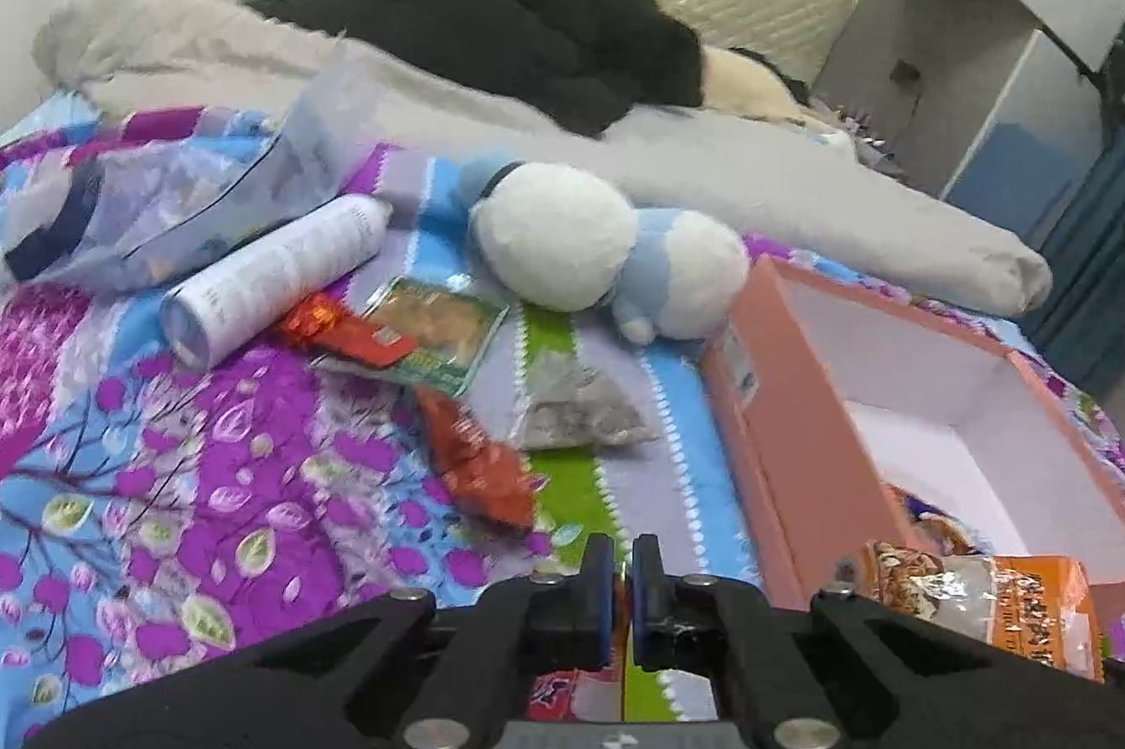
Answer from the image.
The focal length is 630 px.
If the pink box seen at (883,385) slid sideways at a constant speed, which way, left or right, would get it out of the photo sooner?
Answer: right
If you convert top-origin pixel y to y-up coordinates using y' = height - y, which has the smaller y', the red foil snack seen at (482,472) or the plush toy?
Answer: the red foil snack
